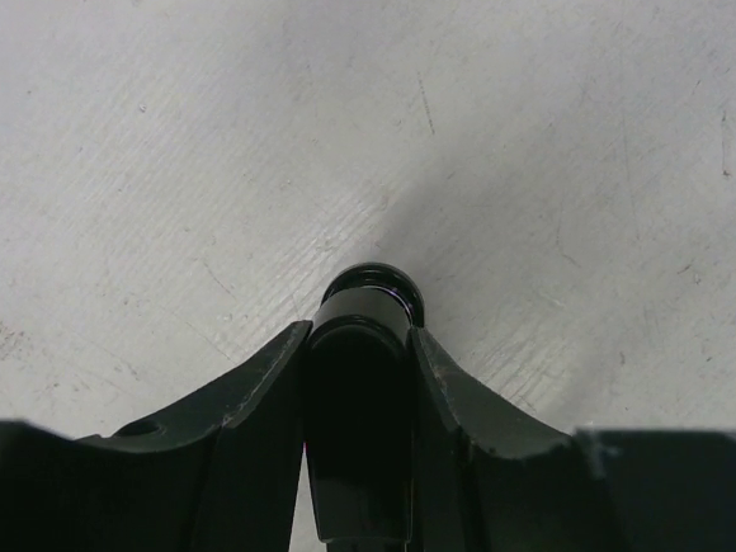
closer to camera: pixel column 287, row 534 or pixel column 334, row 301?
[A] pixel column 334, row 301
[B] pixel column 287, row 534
[B] pixel column 287, row 534
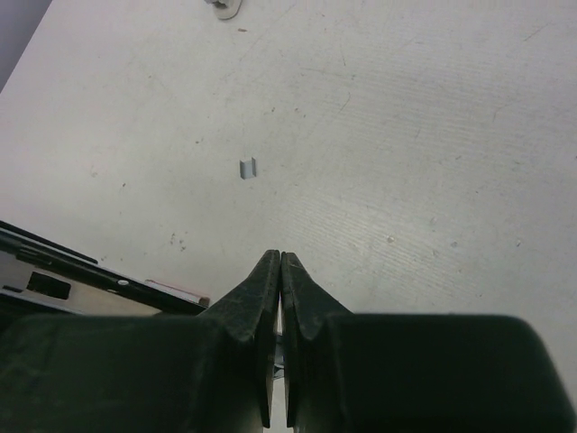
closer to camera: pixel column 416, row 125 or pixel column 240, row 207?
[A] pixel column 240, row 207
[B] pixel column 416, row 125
[B] pixel column 416, row 125
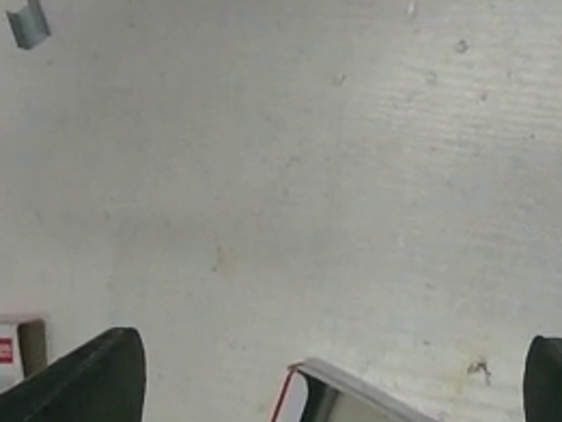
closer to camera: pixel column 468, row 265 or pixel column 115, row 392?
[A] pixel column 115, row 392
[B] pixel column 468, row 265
[A] pixel column 115, row 392
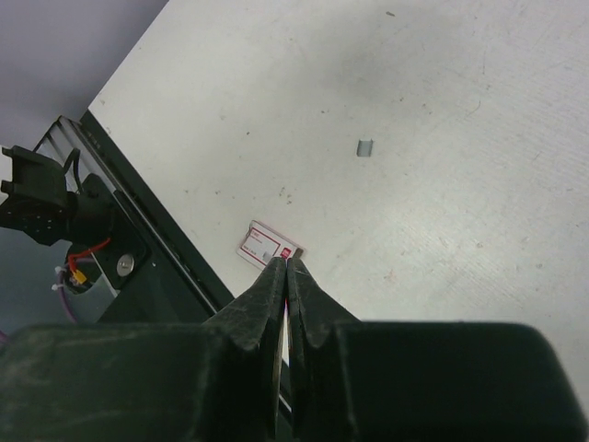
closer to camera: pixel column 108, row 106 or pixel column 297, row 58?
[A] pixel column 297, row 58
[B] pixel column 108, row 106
[A] pixel column 297, row 58
